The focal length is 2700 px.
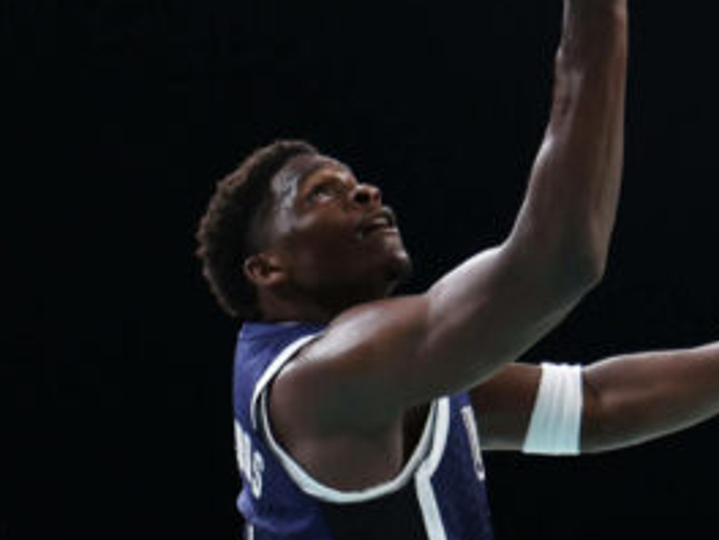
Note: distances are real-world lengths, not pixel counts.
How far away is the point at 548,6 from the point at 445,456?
17.9 metres

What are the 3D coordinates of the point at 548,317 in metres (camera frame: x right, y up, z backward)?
(0.28, -0.07, -4.00)

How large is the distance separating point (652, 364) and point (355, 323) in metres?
1.00

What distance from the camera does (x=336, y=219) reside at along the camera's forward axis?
455 cm

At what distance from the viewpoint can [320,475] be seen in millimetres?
4303

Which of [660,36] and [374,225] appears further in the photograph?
[660,36]

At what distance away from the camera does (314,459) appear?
4304mm

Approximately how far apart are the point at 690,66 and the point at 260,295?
21387 millimetres

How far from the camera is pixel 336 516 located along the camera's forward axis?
4303 mm

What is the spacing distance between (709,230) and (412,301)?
2316cm

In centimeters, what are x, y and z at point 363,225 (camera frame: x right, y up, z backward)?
(1, 8, -455)

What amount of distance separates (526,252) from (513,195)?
19.7 m

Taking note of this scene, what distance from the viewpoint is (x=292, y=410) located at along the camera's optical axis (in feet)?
14.1

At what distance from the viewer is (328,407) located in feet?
13.9

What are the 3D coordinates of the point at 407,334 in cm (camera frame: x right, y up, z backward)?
(7, -10, -412)

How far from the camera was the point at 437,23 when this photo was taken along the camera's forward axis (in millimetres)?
22038

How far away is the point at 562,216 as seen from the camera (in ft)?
12.8

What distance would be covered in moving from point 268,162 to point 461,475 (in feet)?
2.21

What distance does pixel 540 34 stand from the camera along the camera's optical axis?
2263cm
